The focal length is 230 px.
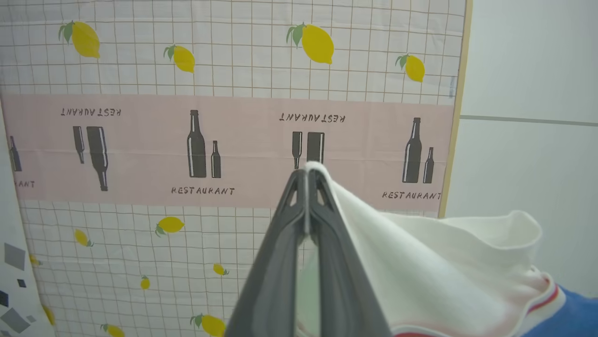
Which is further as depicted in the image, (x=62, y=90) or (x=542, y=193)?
(x=542, y=193)

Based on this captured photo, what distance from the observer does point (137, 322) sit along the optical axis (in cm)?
72.2

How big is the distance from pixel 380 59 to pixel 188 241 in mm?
740

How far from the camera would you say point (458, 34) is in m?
0.591

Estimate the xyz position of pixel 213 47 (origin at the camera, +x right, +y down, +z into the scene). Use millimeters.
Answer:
(-213, -285, 571)

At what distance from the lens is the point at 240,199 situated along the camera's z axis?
2.119 ft

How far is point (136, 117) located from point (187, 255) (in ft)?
1.367

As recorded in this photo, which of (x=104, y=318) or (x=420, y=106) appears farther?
(x=104, y=318)

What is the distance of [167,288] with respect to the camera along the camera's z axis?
0.694 metres

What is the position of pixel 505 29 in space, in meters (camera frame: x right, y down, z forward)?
(0.709, -0.447, 0.739)

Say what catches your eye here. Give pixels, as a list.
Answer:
- white sleeve (421, 262)

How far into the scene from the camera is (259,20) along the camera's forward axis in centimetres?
56.5

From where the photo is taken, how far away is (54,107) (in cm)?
57.6

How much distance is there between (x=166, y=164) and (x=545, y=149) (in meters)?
1.345

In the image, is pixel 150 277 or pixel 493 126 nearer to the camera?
pixel 150 277

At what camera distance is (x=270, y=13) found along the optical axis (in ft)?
1.846

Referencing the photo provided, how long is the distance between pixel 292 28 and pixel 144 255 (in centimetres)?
77.0

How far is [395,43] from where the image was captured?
0.590 m
